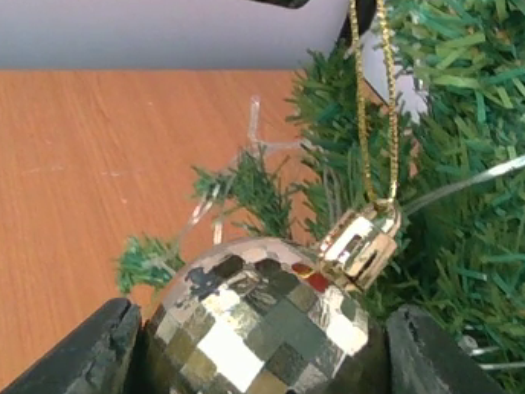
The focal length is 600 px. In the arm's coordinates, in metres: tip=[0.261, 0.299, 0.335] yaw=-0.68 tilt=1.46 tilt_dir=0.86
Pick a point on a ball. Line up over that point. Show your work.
Ball: at (266, 382)
Where the gripper would land: (269, 327)
Error right in the picture ≈ -0.002 m
Error up in the picture ≈ -0.016 m
Picture right, in the arm's axes = (cos(yaw), sin(yaw)) = (cos(-0.68), sin(-0.68)) = (0.778, -0.629)
Picture up, in the arm's axes = (-sin(yaw), cos(yaw)) = (0.629, 0.778)
Move = error right · picture right + error up · picture up = -0.002 · (0.778, -0.629) + (-0.016) · (0.629, 0.778) = (-0.012, -0.011) m
Goal = tip + move = (0.261, 0.299) + (-0.012, -0.011) = (0.249, 0.288) m
Distance to move = √((-0.012)² + (-0.011)²) = 0.016 m
Lined up to begin with (within 0.02 m)? 0.016 < 0.02, so yes
